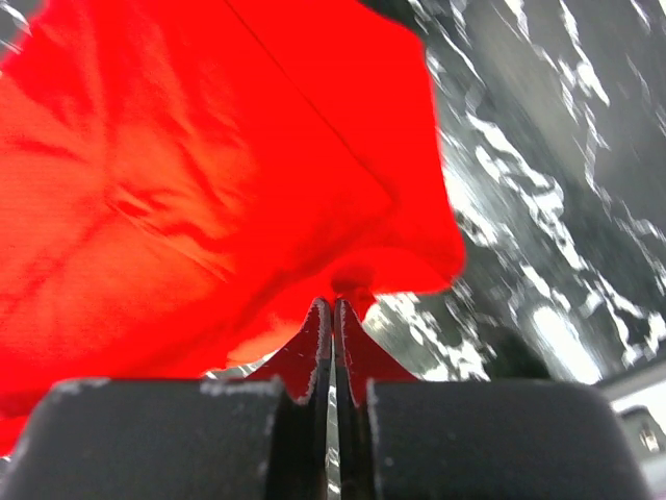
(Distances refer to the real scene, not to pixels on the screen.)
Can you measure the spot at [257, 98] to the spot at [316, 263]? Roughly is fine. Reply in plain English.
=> The vector from the spot at [257, 98] to the spot at [316, 263] has a length of 0.13m.
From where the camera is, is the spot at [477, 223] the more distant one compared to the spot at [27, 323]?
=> no
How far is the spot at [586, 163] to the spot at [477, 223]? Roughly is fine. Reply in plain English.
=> Taking depth into account, the spot at [586, 163] and the spot at [477, 223] are 0.09m apart.
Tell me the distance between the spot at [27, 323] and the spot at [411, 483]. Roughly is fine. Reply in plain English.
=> The distance of the spot at [27, 323] from the spot at [411, 483] is about 0.50m.
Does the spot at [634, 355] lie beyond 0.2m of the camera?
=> yes
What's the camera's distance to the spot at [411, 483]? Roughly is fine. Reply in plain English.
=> From where the picture was taken, the spot at [411, 483] is about 0.03m away.
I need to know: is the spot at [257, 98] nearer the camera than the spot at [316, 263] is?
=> yes
